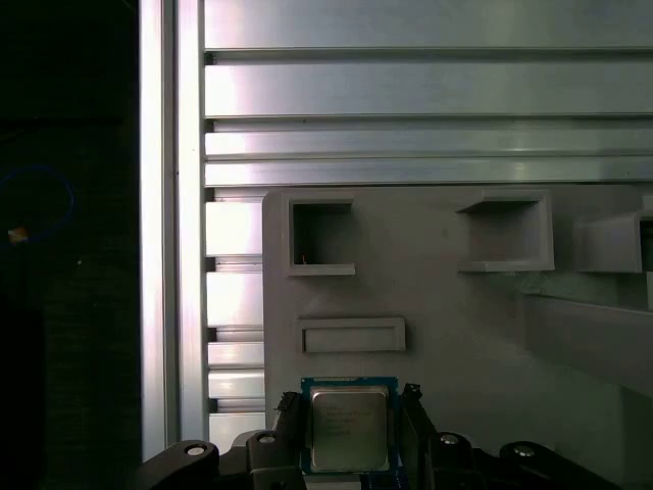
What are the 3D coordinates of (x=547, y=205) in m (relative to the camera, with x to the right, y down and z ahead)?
(0.105, -0.021, 0.190)

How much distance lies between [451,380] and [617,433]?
10.0cm

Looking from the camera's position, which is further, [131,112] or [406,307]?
[131,112]

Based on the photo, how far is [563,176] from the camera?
236 millimetres

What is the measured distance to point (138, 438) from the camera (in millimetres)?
1065

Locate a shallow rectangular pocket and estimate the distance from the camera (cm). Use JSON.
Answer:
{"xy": [352, 335], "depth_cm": 21.5}

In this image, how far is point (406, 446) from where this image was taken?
133 mm

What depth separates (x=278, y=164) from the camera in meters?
0.235

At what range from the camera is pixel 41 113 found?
1.085 metres

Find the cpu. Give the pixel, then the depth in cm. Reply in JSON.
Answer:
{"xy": [349, 430], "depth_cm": 15.1}

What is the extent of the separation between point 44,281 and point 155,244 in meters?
1.071

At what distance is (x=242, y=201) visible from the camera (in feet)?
0.772

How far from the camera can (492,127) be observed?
238 millimetres

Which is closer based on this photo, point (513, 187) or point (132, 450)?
point (513, 187)

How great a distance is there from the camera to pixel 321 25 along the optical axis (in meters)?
0.237

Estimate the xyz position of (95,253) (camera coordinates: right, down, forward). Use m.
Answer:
(-0.616, 0.008, 1.076)

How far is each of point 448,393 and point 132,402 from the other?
3.520 ft

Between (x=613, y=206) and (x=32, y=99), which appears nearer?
(x=613, y=206)

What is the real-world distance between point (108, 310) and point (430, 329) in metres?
1.065

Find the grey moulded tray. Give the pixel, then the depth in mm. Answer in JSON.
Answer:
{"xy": [459, 338], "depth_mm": 226}

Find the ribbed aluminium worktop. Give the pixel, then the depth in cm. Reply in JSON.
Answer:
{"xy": [408, 83], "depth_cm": 23.6}
